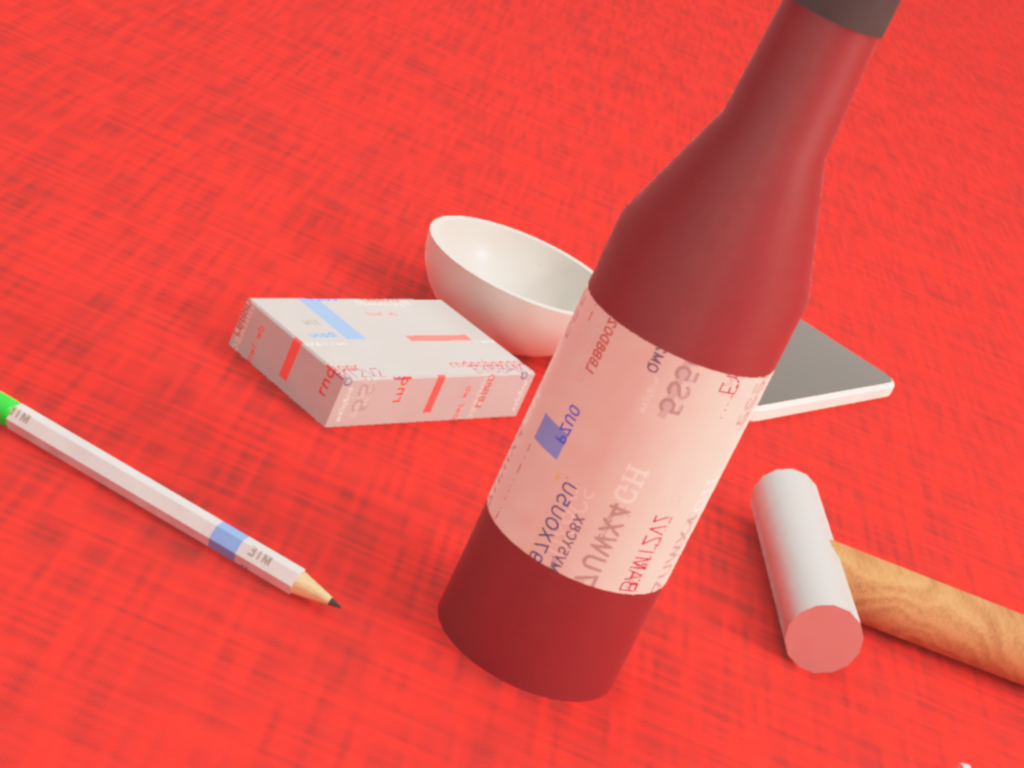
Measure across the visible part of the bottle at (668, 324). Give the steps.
True size ≈ 5.9 cm
Opposite edges: (586, 286), (772, 374)
Size in pixels = √((772 − 586)² + (374 − 286)²) = 206 px
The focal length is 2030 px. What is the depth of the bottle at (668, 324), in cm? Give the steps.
Depth = focal length × true size ÷ size in pixels = 2030 × 5.9 ÷ 206 = 58.1 cm
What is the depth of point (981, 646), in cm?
74.2
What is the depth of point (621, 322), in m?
0.568
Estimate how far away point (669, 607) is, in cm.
69.7
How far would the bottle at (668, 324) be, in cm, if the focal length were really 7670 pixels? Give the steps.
Depth = focal length × true size ÷ size in pixels = 7670 × 5.9 ÷ 206 = 219.7 cm
